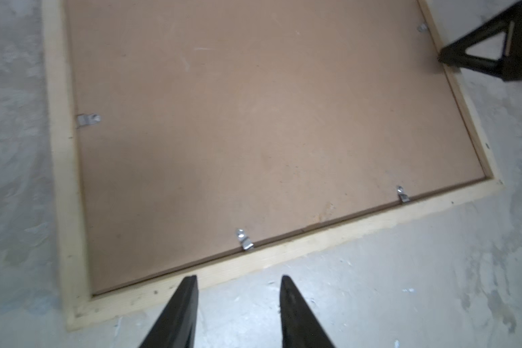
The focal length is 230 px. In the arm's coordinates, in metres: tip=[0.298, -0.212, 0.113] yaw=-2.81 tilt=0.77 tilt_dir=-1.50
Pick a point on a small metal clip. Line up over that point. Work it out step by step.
Small metal clip: pixel (246, 244)
Where the gripper would land: (206, 259)
Gap right in the picture ~ 0.033 m
Gap up in the picture ~ 0.011 m
Picture right, in the arm's axes = (cos(yaw), sin(yaw)) = (cos(-2.81), sin(-2.81)) = (-0.946, -0.326)
Picture up, in the arm's axes = (-sin(yaw), cos(yaw)) = (0.326, -0.946)
Move = gap right * picture right + gap up * picture up = 0.033 * (-0.946, -0.326) + 0.011 * (0.326, -0.946) = (-0.028, -0.021) m
Goal = tip + move = (0.298, -0.212) + (-0.028, -0.021) = (0.270, -0.233) m
Length of the move = sqrt((-0.028)**2 + (-0.021)**2) = 0.035 m
Lined up before the move (within 0.02 m)? 0.035 >= 0.02, so no
